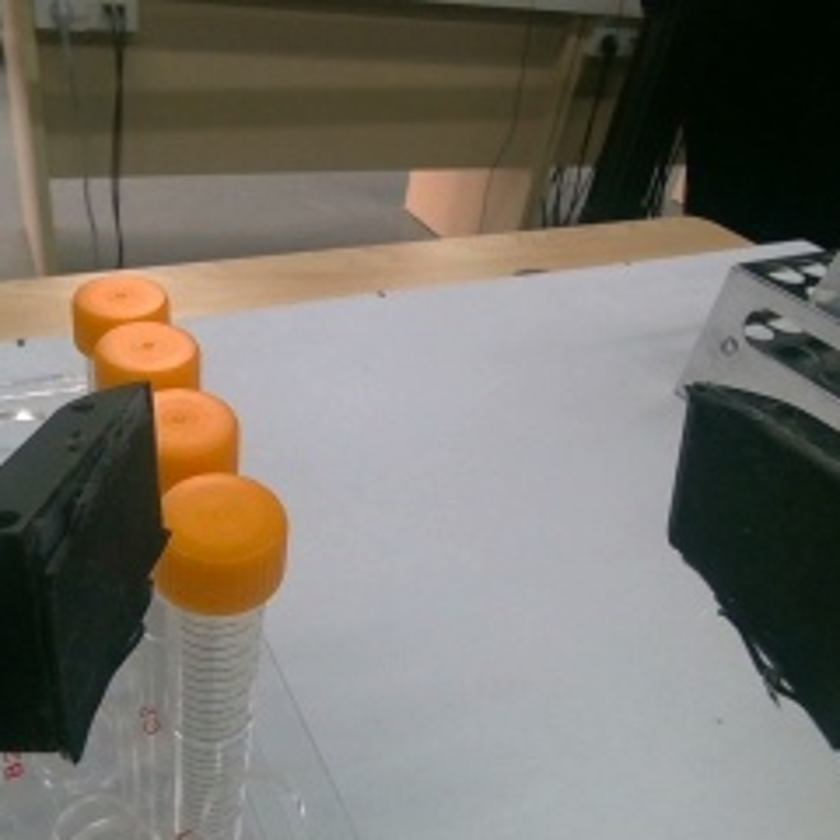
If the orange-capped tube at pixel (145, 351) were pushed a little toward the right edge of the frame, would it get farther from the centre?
no
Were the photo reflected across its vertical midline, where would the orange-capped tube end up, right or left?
right
